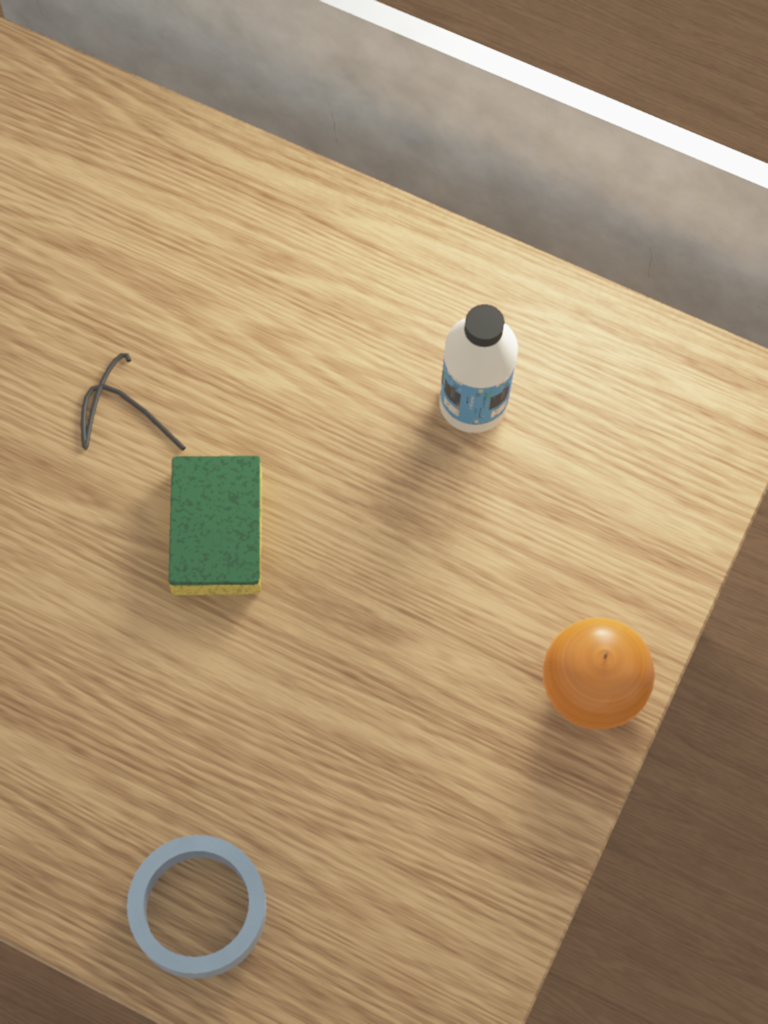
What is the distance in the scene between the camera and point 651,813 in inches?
87.17

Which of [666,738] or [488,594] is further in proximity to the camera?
[666,738]

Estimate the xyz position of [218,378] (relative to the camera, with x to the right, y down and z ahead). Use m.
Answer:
(-0.136, -0.110, 1.510)

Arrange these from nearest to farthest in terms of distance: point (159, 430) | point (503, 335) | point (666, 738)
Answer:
1. point (503, 335)
2. point (159, 430)
3. point (666, 738)

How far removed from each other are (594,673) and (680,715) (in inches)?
37.69

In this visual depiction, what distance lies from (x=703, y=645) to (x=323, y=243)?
3.118 feet

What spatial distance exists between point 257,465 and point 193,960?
385mm

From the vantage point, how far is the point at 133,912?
131.7 centimetres

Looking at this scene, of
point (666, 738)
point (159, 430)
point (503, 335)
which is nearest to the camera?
point (503, 335)

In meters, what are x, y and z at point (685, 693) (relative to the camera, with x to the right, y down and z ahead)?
(0.373, 0.225, 2.273)

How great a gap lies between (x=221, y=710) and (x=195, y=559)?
4.65 inches

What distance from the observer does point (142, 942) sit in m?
1.31

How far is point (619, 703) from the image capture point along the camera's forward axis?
4.402 ft

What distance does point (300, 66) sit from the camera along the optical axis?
5.262 ft

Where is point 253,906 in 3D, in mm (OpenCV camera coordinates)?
(-94, 284, 1320)

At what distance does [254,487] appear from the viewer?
1442mm

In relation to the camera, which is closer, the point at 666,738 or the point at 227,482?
the point at 227,482

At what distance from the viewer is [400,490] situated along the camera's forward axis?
1.47 metres

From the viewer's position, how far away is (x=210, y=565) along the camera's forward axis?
1416 millimetres

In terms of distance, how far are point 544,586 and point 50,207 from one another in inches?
21.08

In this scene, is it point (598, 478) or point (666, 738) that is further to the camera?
point (666, 738)

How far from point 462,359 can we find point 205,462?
0.723 feet

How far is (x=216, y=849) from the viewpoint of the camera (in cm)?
133.5
